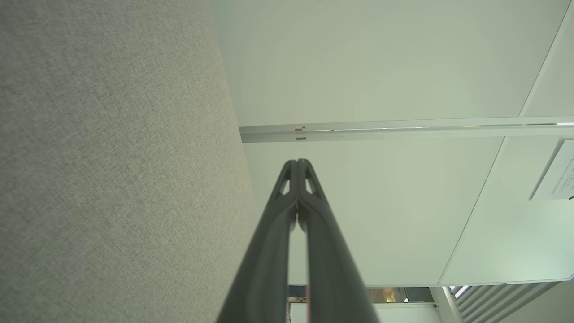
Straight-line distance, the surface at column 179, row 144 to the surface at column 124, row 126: 7 centimetres.
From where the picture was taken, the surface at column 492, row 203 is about 86 centimetres away.
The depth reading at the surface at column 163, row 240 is 22 centimetres.
